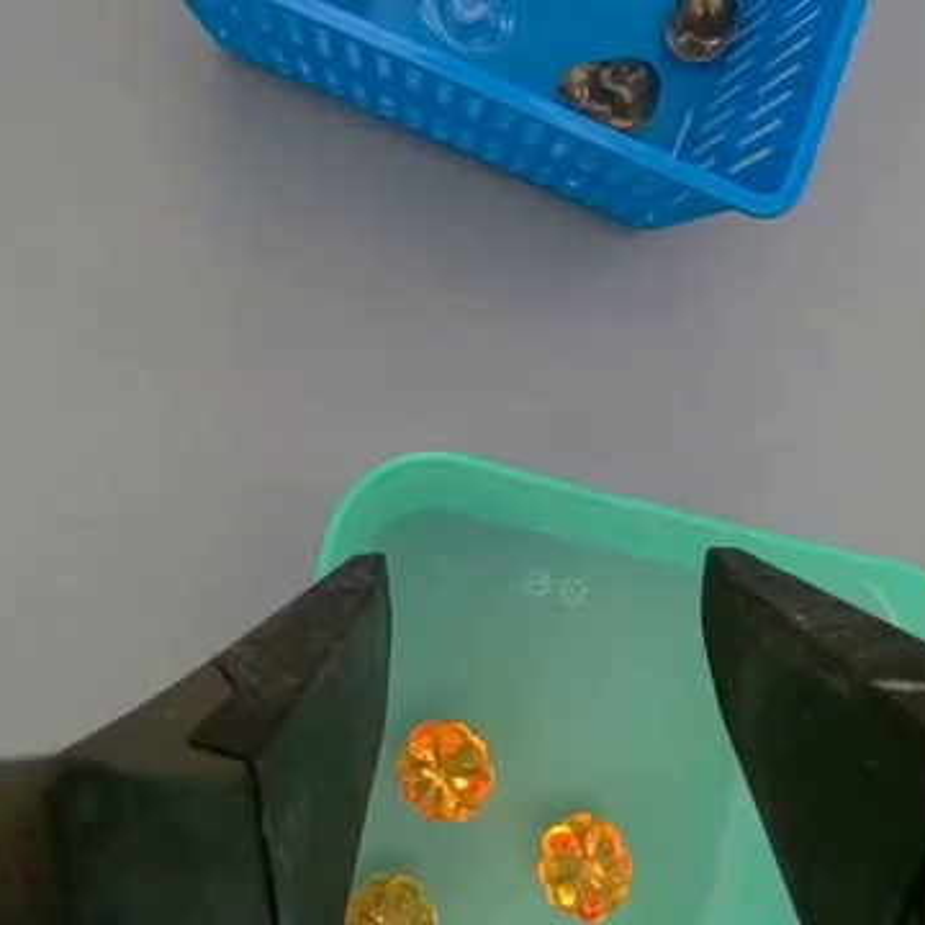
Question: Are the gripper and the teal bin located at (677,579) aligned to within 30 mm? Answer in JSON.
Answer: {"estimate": false}

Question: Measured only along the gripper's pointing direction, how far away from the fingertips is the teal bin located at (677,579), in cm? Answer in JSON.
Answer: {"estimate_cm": 9.9}

